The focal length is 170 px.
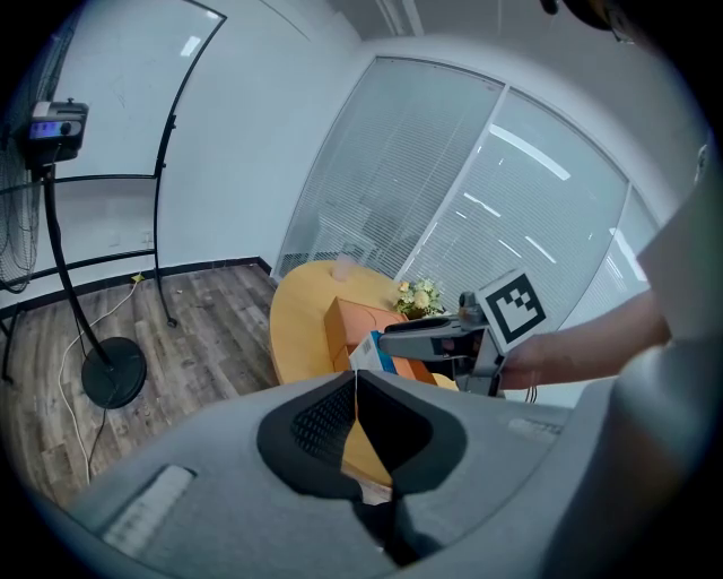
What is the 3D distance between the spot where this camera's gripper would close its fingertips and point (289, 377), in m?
0.252

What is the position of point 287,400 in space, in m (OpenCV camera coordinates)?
(-0.033, 0.052, 0.065)

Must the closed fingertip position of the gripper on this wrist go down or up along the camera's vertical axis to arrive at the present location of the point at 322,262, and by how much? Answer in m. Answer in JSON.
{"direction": "up", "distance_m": 0.161}

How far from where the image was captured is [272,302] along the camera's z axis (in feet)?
1.366

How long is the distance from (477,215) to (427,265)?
44.6 cm

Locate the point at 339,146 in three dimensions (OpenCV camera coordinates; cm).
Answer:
(-17.4, -115.1, 116.5)

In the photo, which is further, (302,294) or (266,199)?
(266,199)

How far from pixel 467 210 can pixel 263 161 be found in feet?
5.175

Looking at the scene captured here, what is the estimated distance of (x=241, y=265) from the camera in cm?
160.5

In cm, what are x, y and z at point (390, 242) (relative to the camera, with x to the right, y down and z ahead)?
(20.8, -30.6, 116.3)

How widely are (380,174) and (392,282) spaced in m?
0.777

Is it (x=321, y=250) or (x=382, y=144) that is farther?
(x=321, y=250)

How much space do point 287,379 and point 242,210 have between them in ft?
5.191

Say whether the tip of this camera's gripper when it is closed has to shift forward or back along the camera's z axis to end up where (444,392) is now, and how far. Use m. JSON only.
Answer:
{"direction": "back", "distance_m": 0.040}

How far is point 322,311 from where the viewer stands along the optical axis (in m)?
0.497

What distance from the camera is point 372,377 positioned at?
3.69 inches

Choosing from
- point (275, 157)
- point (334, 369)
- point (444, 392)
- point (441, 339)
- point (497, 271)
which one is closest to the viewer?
point (444, 392)

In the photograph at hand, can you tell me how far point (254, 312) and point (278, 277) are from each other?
55.9cm

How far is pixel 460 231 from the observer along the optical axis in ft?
3.094

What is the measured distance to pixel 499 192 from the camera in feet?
2.571

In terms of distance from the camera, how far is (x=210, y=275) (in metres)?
1.280

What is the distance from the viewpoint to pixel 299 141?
1.198m

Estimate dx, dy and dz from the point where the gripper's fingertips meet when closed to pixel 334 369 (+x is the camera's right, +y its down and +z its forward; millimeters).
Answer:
(-64, 128, 237)

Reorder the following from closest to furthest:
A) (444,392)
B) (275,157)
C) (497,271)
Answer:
(444,392), (497,271), (275,157)

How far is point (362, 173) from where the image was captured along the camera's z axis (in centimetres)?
114.1

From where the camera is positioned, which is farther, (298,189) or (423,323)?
(298,189)

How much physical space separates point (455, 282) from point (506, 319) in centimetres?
100.5
